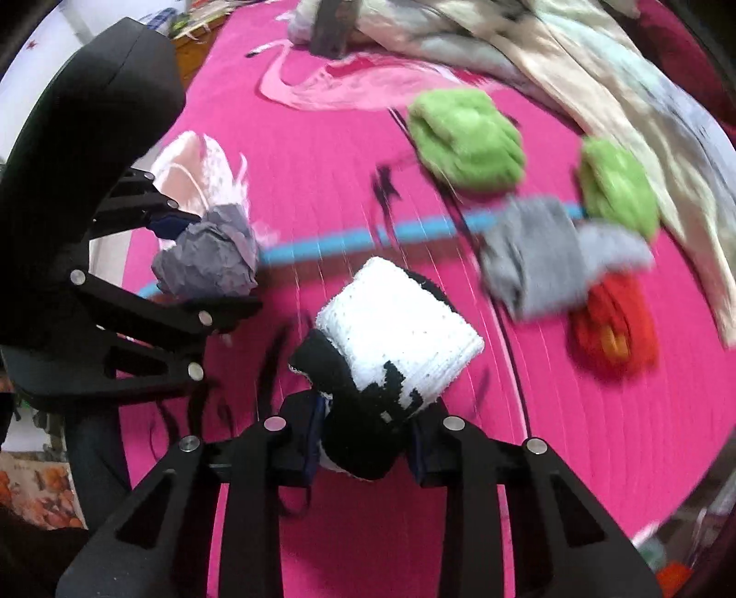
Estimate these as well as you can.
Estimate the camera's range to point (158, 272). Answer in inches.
4.5 in from the camera.
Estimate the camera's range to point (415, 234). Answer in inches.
6.7 in from the camera.
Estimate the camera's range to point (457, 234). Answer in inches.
6.6 in from the camera.
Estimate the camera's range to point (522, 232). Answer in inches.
5.3 in from the camera.
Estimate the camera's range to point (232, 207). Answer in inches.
5.2 in from the camera.
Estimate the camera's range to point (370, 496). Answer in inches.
4.9 in from the camera.
